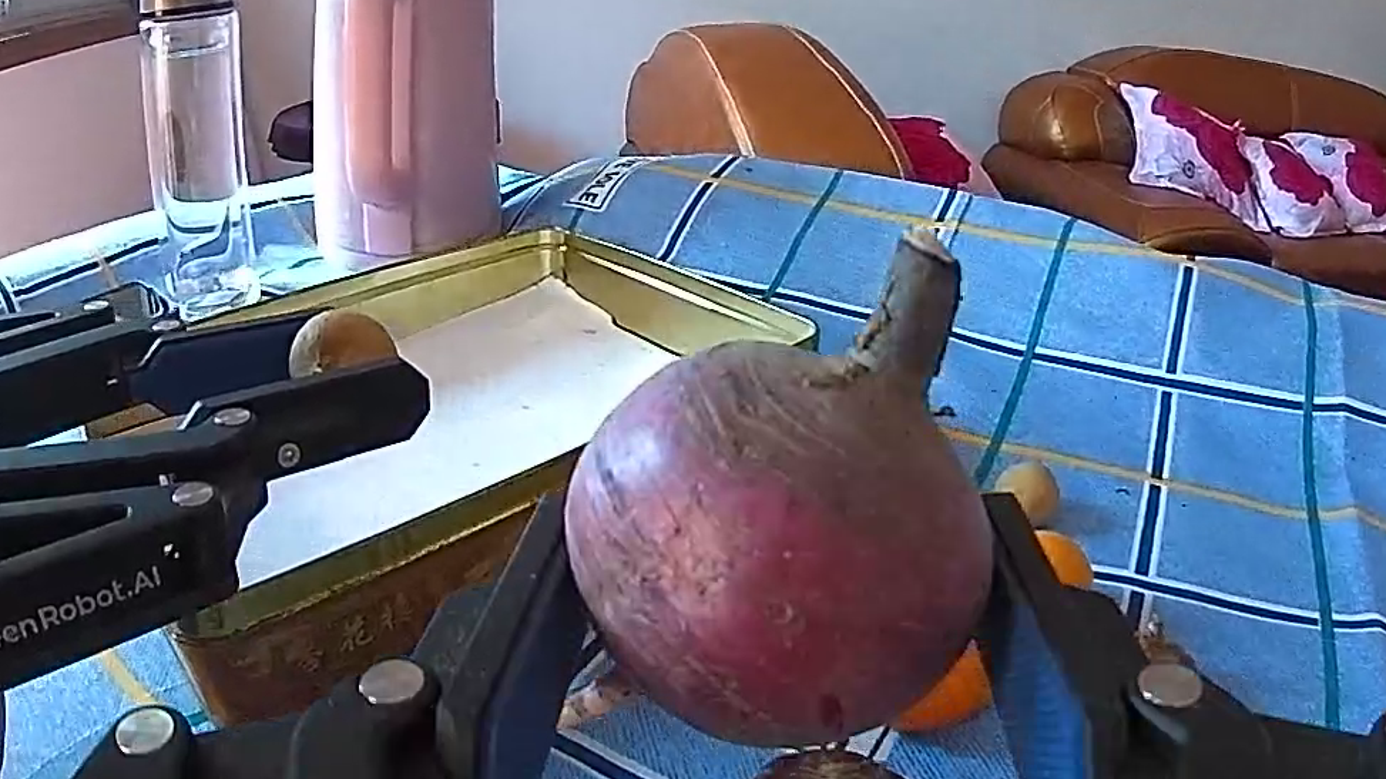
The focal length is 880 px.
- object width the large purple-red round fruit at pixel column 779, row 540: 4 centimetres
